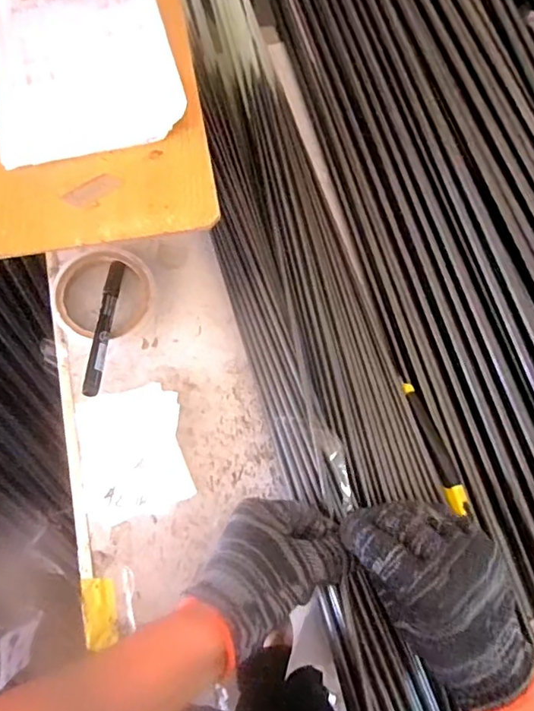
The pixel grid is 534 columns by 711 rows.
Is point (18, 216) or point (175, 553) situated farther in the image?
point (175, 553)

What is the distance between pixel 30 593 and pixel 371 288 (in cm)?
79.1

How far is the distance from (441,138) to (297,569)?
1.445 ft

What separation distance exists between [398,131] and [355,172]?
0.198 ft

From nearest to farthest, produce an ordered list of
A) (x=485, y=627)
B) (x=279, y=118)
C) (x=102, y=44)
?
(x=485, y=627) < (x=102, y=44) < (x=279, y=118)

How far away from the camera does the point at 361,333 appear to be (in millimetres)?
499

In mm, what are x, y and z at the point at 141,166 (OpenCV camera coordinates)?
(-104, -156, 438)

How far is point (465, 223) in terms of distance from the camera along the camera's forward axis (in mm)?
528

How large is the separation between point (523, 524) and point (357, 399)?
16.8 cm

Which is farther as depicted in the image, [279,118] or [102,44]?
[279,118]

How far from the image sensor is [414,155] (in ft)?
1.80

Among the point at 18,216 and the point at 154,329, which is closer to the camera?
the point at 18,216

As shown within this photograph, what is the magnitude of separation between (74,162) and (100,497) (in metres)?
0.29

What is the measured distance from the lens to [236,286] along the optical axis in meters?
0.49

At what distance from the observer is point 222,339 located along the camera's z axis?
0.52 meters

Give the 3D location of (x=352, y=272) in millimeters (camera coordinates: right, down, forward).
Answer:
(81, -79, 517)

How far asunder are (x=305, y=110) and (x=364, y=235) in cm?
16.5

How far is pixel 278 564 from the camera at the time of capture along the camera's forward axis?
34.7cm

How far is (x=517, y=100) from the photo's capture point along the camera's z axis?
1.845ft

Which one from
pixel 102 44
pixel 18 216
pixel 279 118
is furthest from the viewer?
pixel 279 118

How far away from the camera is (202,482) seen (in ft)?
1.56

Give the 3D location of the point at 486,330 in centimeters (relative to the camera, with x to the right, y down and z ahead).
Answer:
(19.8, -2.3, 49.5)

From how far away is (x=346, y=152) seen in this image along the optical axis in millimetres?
567
